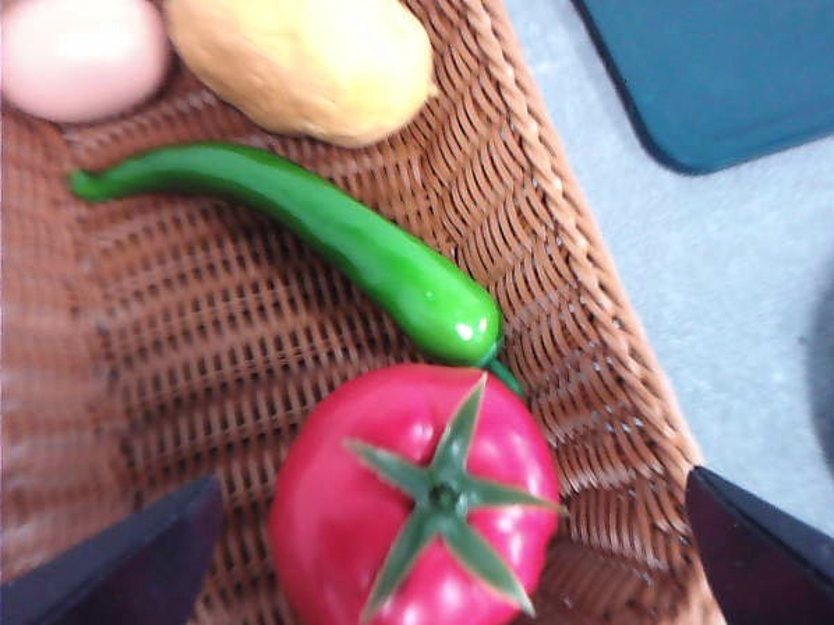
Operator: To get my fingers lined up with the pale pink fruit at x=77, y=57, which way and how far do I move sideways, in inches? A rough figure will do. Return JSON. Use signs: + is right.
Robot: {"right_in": -5}
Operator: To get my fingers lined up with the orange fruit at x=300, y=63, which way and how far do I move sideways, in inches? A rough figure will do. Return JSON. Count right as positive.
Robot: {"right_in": -2}
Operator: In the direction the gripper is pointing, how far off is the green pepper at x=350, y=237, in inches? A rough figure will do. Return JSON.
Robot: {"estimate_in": 4}
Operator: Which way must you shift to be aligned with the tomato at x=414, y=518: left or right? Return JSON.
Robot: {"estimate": "left"}
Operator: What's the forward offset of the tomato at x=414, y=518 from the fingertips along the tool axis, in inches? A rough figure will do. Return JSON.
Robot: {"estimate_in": 1}
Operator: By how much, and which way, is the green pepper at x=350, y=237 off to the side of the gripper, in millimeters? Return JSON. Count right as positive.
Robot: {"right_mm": -37}
